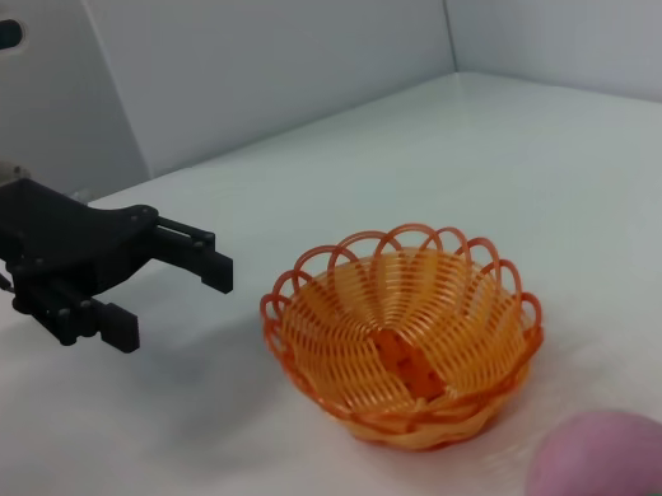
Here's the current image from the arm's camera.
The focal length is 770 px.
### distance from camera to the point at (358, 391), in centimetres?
36.7 centimetres from the camera.

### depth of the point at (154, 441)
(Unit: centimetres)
It's roughly 40.0 centimetres from the lens.

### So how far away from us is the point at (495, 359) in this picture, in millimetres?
354 millimetres, roughly.

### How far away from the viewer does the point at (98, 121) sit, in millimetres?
1128 millimetres.

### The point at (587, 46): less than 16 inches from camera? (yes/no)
no

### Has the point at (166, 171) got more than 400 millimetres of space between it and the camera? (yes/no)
yes

